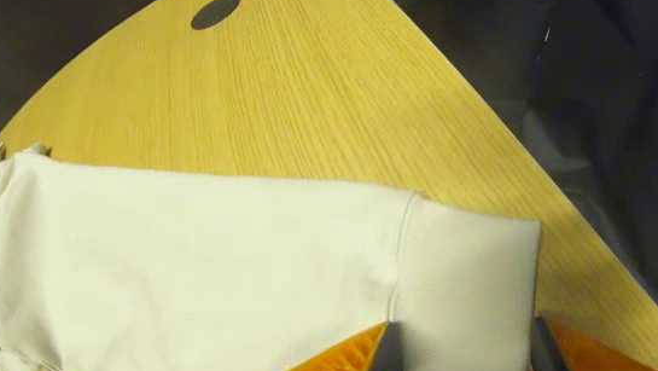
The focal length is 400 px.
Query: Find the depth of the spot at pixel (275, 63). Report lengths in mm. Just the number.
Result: 257
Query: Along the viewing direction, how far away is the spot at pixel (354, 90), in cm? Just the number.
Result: 22.3
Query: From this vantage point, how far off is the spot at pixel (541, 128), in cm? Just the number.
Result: 63.3
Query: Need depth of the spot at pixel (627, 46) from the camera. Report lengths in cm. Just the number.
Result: 34.5
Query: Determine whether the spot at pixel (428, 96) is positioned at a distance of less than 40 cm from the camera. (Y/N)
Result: Y.
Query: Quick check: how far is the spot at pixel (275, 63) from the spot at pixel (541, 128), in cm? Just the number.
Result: 57.4
